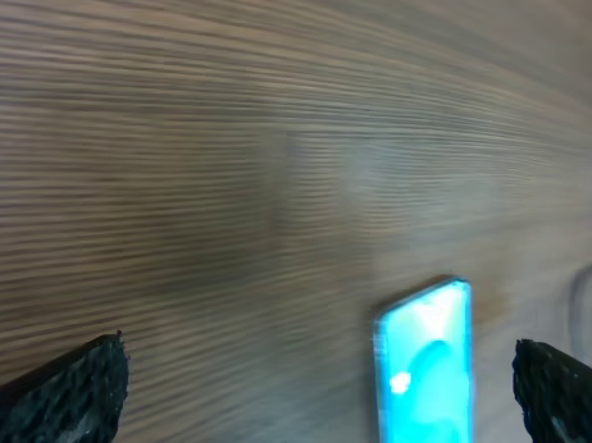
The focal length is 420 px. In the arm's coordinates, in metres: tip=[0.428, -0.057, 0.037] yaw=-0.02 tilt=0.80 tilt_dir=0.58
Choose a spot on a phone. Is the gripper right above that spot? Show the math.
Phone: pixel (423, 354)
Going straight down, the gripper lands at: (221, 312)
Gap right in the picture: about 0.102 m
Gap up in the picture: about -0.037 m
Picture right, in the arm's axes = (cos(yaw), sin(yaw)) = (cos(-0.02), sin(-0.02)) = (1.000, -0.020)
Picture up, in the arm's axes = (-sin(yaw), cos(yaw)) = (0.020, 1.000)
Move = gap right * picture right + gap up * picture up = 0.102 * (1.000, -0.020) + (-0.037) * (0.020, 1.000) = (0.101, -0.039) m
Target = tip + move = (0.428, -0.057) + (0.101, -0.039) = (0.529, -0.096) m
Distance to move = sqrt(0.101^2 + (-0.039)^2) = 0.108 m
Lined up (within 0.02 m)? 0.108 >= 0.02, so no
